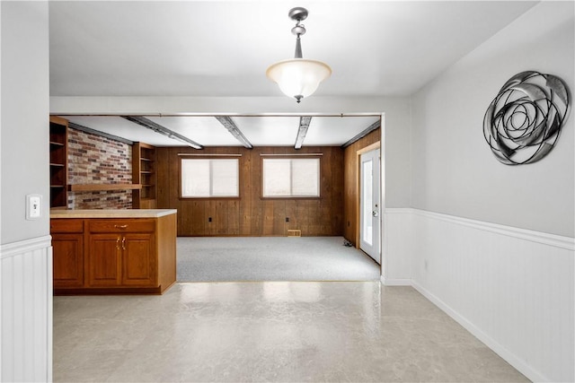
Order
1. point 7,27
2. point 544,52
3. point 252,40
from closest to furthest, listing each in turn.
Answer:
point 7,27, point 544,52, point 252,40

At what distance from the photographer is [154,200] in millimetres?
7941

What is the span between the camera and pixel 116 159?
6.44 metres

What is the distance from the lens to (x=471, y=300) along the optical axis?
2641mm

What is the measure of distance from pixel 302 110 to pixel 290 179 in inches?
167

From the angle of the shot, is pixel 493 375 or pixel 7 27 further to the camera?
pixel 493 375

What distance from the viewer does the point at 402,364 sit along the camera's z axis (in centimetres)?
216

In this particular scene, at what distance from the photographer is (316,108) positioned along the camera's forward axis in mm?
3850

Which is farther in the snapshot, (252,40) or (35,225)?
(252,40)

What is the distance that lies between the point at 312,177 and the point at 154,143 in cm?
398

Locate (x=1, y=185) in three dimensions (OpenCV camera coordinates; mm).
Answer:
(-1268, -28, 1347)

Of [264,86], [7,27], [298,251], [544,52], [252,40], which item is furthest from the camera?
[298,251]

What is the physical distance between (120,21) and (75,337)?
256 centimetres

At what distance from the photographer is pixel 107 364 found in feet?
7.18

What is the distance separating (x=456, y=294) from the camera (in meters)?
2.86

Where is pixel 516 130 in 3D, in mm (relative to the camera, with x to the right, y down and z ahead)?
(1583, -423, 2104)

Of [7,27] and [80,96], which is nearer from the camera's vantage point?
[7,27]

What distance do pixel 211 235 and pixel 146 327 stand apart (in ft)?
17.2

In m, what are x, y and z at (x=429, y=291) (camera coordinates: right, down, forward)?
(1.58, 1.12, 3.38)

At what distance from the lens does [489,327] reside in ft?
7.88

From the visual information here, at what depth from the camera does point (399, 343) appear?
8.01 feet

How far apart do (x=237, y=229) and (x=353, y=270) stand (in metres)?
3.99

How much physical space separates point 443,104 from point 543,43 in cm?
118
